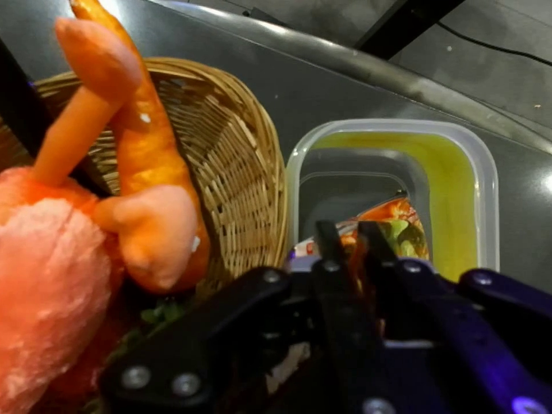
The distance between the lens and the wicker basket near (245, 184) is 229 mm.
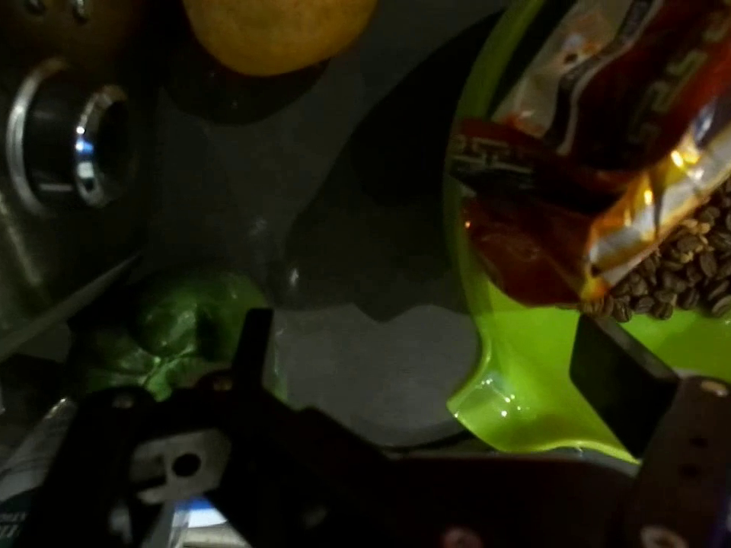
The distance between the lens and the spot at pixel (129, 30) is 185 mm.
